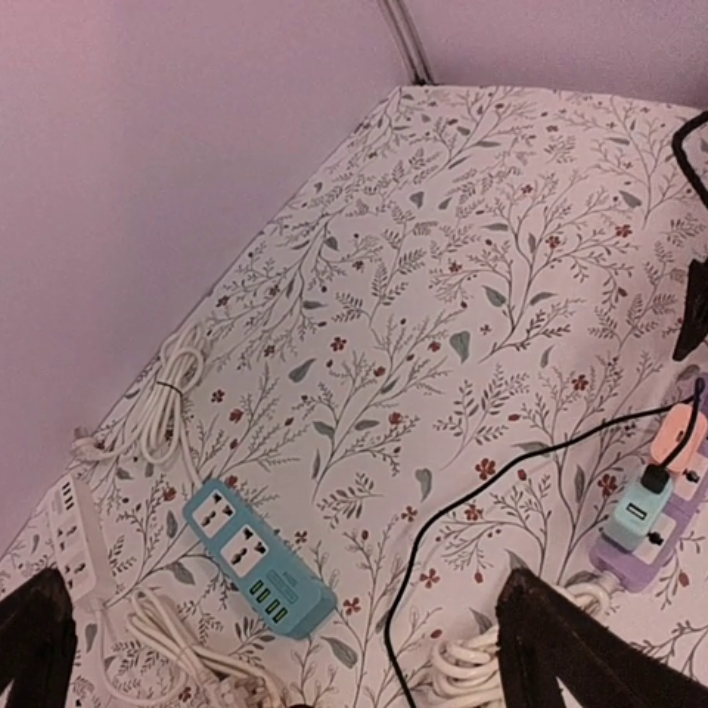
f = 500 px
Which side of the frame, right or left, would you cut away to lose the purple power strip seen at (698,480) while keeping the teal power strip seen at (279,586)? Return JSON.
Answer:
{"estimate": "right"}
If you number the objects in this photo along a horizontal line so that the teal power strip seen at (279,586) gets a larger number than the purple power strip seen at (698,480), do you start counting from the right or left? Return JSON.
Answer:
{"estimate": "right"}
